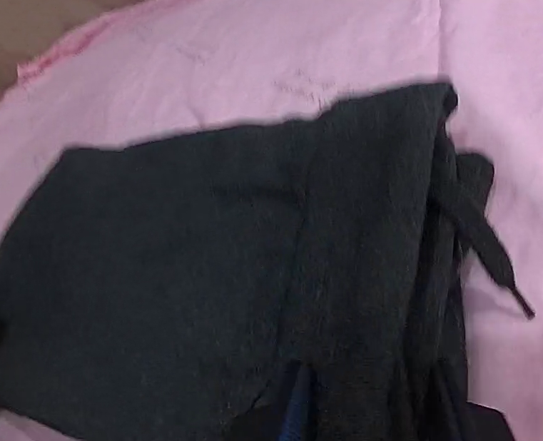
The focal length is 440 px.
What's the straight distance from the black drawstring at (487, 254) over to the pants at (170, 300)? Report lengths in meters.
roughly 0.12m
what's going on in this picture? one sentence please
a dark folded garment with a drawstring hanging out is lying on a pink cloth, with parts of a gripper at the bottom edge.
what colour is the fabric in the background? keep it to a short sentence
the fabric in the background is pink.
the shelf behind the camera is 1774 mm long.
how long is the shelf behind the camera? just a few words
1774 mm long
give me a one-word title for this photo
laundry
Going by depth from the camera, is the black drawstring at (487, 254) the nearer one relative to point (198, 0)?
yes
